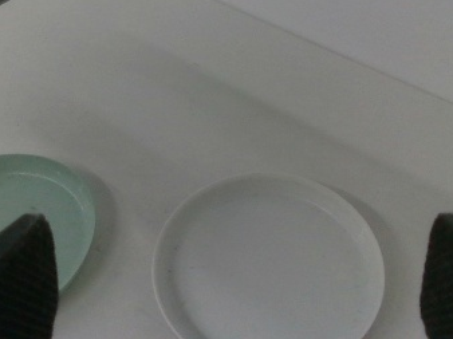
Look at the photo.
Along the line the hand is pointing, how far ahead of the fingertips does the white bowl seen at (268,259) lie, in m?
0.34 meters more.
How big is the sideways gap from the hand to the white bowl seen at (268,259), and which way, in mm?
From here, 43 millimeters to the right.
